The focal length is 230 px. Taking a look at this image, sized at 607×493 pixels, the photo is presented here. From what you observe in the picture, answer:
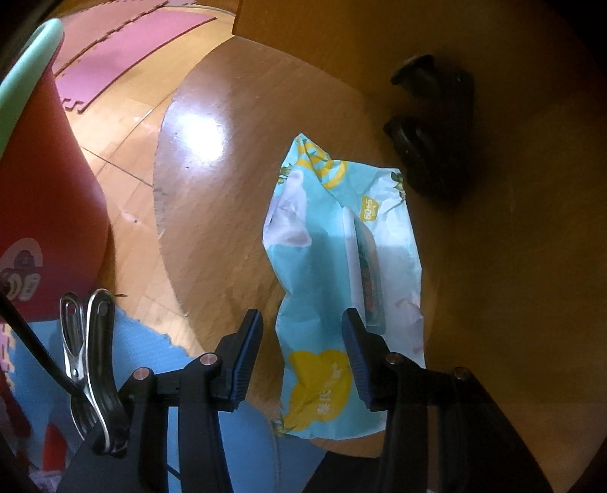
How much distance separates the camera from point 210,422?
0.050 metres

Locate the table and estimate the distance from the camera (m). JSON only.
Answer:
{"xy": [228, 190], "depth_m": 0.185}

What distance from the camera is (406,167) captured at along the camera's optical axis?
0.867 feet

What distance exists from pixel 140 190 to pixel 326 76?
0.302 m

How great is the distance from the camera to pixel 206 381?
0.067 m

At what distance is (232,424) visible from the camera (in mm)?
250

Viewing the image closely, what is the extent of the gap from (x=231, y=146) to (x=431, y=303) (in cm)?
27.1

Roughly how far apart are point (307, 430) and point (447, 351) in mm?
176

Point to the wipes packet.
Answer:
(342, 288)

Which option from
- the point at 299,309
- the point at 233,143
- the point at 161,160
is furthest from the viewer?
the point at 233,143

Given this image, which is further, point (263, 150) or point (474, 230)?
point (474, 230)

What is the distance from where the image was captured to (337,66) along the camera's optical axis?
23.6 cm

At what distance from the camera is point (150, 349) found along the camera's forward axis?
232mm

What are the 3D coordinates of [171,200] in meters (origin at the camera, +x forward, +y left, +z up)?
(0.165, 0.108, 0.045)

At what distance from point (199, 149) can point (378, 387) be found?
0.708ft

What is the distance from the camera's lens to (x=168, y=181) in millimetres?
166

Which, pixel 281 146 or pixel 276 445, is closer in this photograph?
pixel 281 146

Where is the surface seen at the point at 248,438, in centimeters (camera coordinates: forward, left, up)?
(25.4, 7.9, -26.2)

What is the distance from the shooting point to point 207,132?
7.30 inches
